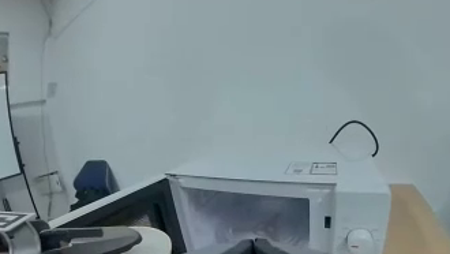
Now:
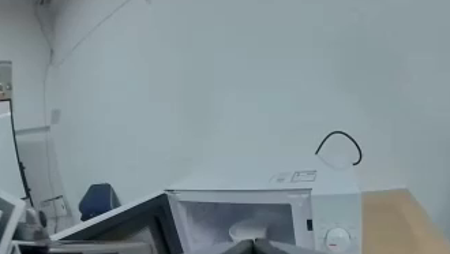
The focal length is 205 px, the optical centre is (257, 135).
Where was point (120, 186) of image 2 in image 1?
[117, 164]
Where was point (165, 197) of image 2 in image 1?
[167, 182]
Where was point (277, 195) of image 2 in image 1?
[294, 189]
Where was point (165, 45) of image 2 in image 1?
[171, 18]
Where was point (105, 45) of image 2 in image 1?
[107, 17]
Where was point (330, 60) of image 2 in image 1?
[347, 46]
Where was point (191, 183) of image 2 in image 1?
[195, 169]
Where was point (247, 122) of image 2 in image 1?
[254, 104]
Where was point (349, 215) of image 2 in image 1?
[375, 215]
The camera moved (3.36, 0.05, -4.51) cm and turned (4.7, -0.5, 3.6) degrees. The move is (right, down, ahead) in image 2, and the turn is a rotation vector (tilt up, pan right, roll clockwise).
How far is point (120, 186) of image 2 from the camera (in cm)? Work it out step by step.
Same point in image 1: (117, 164)
Lens distortion: too large to triangulate
Depth ≈ 135.0 cm
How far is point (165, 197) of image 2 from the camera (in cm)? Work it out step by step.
Same point in image 1: (167, 182)
Lens distortion: too large to triangulate
Depth ≈ 43.5 cm
